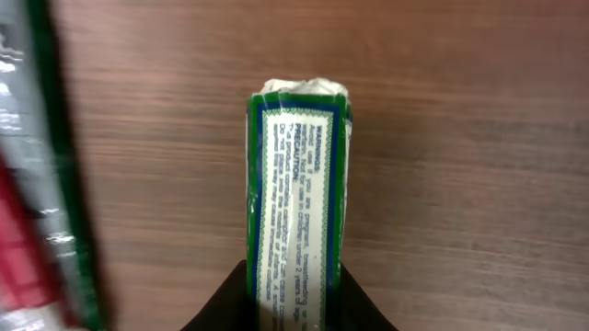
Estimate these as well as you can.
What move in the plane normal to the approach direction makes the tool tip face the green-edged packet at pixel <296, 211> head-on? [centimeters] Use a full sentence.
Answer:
To aim the arm at the green-edged packet at pixel <296, 211>, jog it 0.1 centimetres right and 3.3 centimetres up.
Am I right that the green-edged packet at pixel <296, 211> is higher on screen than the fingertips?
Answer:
Yes.
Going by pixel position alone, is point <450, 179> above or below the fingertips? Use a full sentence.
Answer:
Point <450, 179> appears above the fingertips in the picture.
